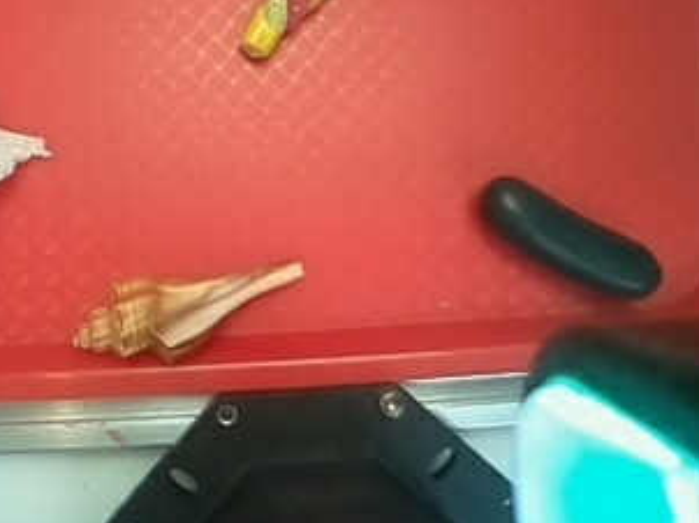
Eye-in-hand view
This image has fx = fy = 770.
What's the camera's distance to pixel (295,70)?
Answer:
29.3 cm
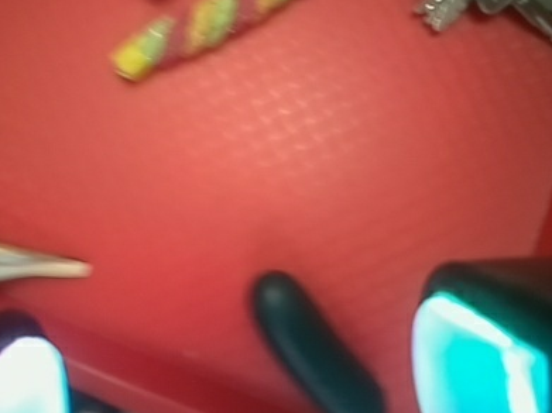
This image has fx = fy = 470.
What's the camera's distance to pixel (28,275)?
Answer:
18.1 cm
